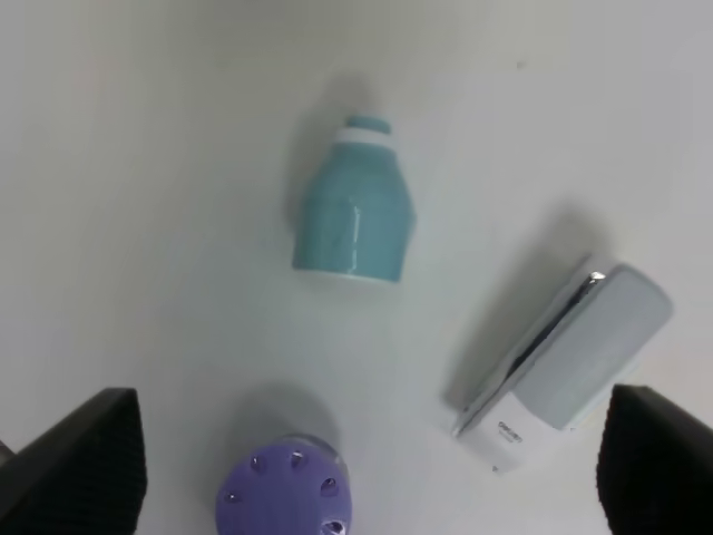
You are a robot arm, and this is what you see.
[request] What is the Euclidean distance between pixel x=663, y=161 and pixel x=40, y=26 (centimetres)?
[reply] ~39.8 centimetres
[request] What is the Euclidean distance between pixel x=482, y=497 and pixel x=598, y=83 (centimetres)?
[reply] ~26.2 centimetres
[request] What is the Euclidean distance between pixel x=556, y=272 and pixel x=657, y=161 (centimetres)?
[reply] ~9.0 centimetres
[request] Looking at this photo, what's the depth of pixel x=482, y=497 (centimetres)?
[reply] ~41.5 centimetres
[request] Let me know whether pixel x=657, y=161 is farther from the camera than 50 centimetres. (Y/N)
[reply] N
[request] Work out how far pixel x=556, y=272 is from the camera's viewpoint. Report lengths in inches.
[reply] ~16.3 inches
